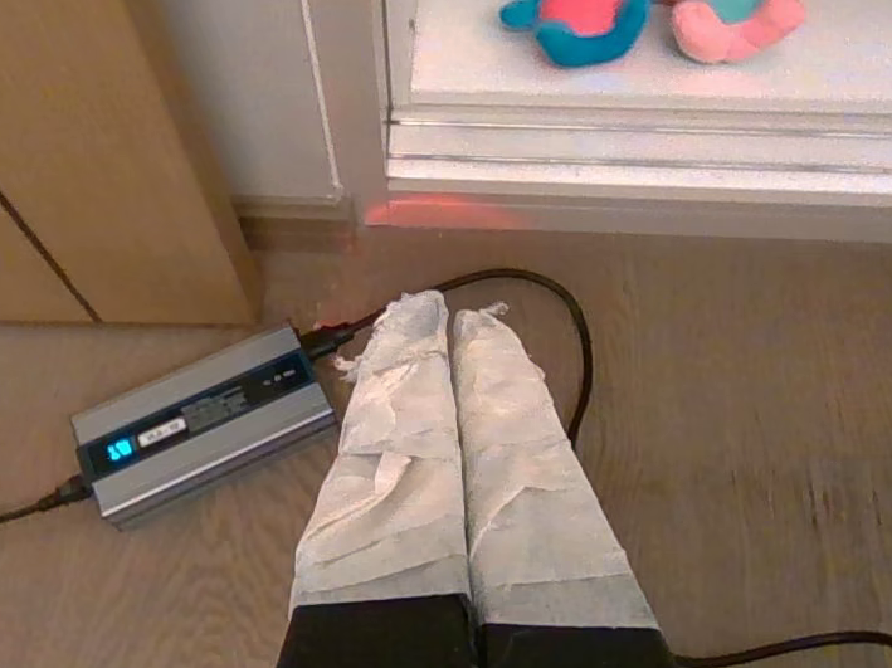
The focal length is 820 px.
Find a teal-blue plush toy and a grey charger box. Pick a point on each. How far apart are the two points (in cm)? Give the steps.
Teal-blue plush toy: at (581, 8), depth: about 79.2 cm
Grey charger box: at (235, 408), depth: about 75.3 cm
Difference across the image: about 50.7 cm
Depth difference = 79.2 - 75.3 = 3.9 cm
Distance = sqrt(difference across the image^2 + depth difference^2) = sqrt(50.7^2 + 3.9^2) = 50.8 cm
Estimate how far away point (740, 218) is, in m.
0.825
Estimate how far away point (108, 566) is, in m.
0.757
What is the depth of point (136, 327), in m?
0.855
